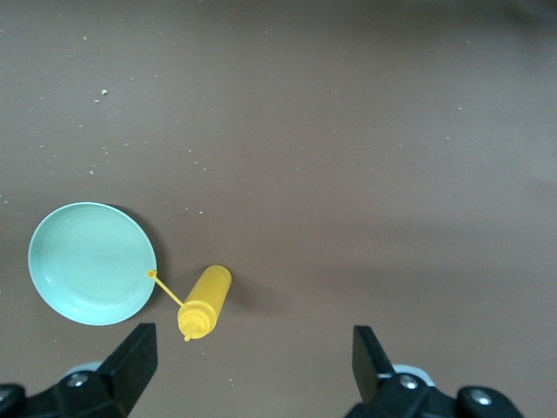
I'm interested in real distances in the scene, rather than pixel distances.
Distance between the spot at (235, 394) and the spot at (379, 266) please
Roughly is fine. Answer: approximately 33 centimeters
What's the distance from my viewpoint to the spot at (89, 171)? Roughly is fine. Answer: approximately 52 centimeters
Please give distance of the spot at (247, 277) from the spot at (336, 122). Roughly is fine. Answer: approximately 28 centimeters
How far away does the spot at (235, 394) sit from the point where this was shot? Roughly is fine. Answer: approximately 58 centimeters
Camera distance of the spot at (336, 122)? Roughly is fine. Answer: approximately 50 centimeters
